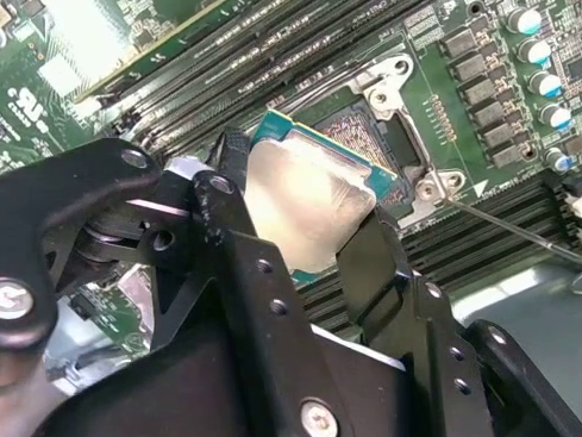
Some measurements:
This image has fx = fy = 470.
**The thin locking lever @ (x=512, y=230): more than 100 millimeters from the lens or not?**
yes

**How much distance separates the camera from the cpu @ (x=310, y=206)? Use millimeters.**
144

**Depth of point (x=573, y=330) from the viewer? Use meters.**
0.198

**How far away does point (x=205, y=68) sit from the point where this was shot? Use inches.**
7.0

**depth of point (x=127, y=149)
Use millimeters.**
105

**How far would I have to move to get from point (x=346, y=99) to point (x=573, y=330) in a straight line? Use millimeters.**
133

